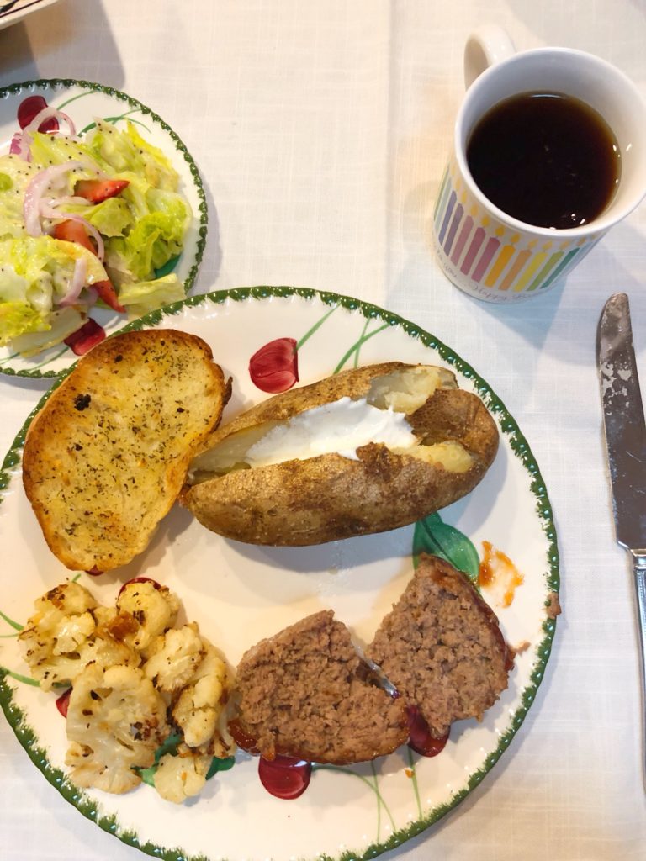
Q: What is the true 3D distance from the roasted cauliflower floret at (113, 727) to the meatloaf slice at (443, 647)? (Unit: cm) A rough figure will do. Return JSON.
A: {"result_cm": 16}
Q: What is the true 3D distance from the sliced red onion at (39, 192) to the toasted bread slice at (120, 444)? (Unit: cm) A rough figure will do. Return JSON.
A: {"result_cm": 13}
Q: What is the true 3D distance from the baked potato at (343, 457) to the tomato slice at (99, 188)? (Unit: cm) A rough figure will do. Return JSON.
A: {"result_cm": 19}
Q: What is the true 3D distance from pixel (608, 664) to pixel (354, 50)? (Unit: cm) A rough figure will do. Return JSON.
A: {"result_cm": 36}
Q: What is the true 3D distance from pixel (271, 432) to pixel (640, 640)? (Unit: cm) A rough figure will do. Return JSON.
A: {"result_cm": 21}
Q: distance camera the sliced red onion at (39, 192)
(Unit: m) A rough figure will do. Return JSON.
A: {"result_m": 0.44}
